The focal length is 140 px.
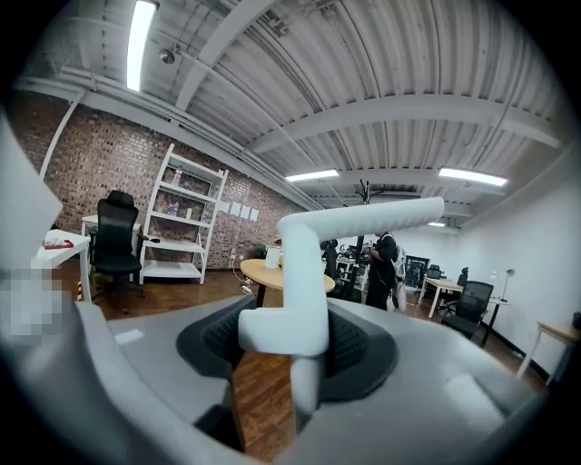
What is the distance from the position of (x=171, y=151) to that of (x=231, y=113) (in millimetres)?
1256

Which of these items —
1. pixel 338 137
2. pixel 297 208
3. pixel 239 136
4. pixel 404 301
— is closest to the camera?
pixel 404 301

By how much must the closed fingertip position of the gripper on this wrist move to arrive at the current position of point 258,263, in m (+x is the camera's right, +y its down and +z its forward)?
(-0.332, 0.331, 1.414)

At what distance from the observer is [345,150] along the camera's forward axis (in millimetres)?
2379

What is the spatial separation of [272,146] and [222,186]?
1198 millimetres

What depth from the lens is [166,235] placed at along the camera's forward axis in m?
2.006

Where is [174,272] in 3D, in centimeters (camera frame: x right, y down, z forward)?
(-176.4, 66.8, 173.4)

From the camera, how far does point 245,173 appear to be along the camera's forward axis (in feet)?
10.151

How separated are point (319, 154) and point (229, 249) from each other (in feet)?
9.773

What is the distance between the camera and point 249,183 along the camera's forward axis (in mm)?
3291

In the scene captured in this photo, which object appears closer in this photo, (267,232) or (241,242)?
(241,242)

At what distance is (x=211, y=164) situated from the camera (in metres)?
2.454

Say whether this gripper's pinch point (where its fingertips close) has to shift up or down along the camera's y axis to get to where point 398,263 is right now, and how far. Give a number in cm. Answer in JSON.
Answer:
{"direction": "down", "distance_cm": 31.9}

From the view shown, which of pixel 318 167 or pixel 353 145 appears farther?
pixel 318 167

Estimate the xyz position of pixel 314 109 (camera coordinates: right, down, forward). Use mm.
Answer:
(393, -1788, 1630)

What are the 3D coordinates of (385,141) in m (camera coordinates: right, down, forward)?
(1.639, -1.498, 1.787)

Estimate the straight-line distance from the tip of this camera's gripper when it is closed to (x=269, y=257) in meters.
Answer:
1.400

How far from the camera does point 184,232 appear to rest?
2.265m

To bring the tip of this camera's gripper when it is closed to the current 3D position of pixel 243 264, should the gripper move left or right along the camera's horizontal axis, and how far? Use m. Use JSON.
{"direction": "left", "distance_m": 0.444}

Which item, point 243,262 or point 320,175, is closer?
point 243,262

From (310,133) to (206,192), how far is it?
7.287 ft

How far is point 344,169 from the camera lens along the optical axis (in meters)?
3.045

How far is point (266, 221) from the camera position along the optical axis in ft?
12.762

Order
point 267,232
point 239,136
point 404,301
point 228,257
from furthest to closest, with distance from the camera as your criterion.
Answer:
point 267,232
point 228,257
point 239,136
point 404,301

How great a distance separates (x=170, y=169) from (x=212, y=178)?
809 mm

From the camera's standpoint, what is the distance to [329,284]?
1.216 m

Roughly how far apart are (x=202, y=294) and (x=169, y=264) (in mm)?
884
